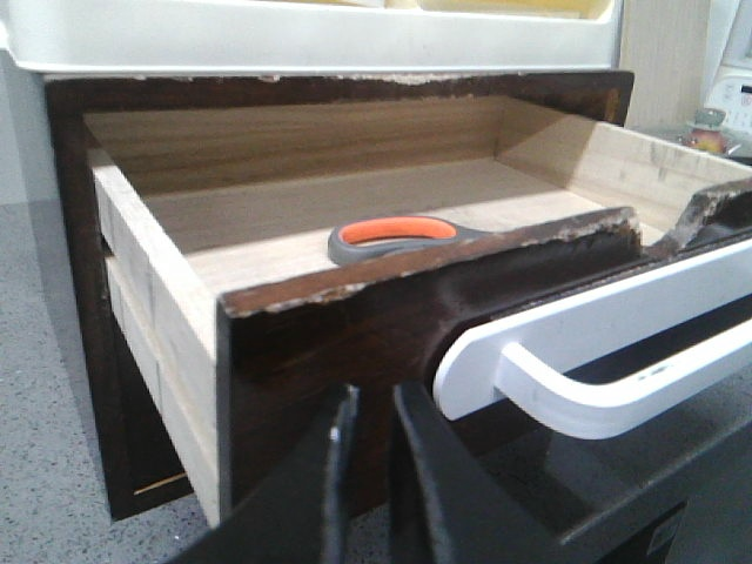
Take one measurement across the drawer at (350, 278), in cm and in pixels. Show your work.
Real span: about 22.6 cm
Edges: (117, 321), (717, 211)
Span in the image = sqrt((717 - 117)^2 + (321 - 211)^2) = 610 px
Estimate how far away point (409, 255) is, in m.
0.14
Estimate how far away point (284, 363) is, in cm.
12.3
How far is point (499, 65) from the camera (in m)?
0.32
